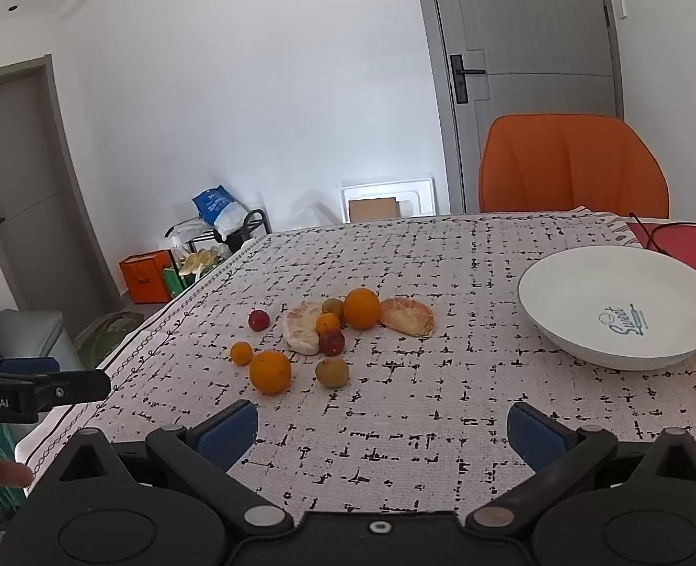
**Question:** What is the depth value of the spot at pixel <110, 66>?
A) 4.02 m
B) 0.93 m
C) 1.94 m
**Answer:** C

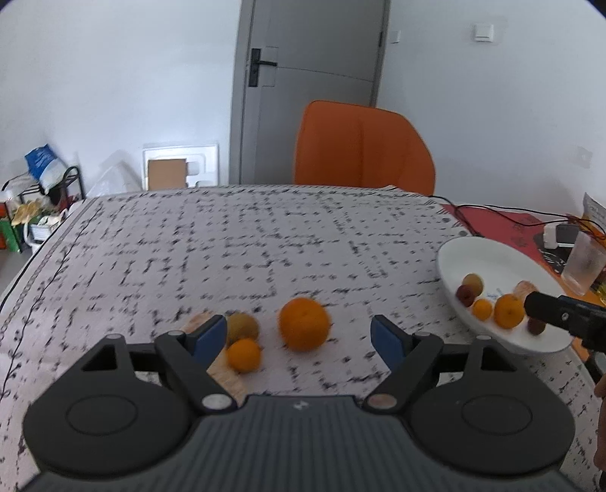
**Question:** What is the depth value of the spot at pixel <329, 200>?
A) 0.85 m
B) 0.47 m
**Answer:** B

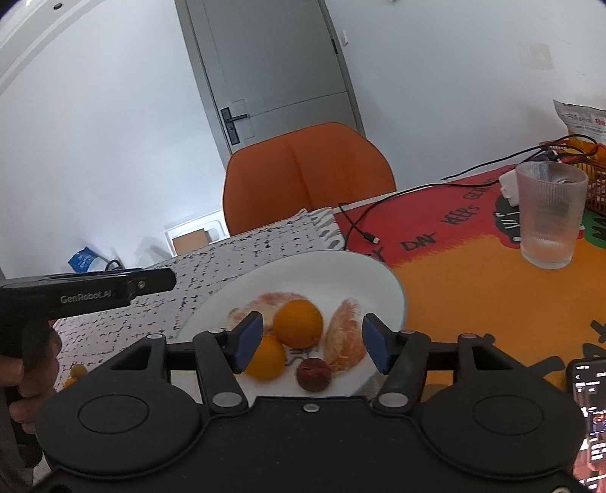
**Question:** What is the depth value of the spot at pixel <77, 311>?
A) 0.05 m
B) 0.11 m
**Answer:** B

